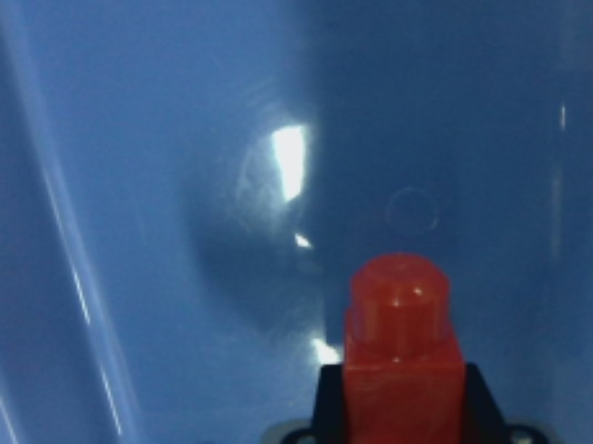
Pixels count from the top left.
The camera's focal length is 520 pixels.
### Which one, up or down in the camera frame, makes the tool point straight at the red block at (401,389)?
up

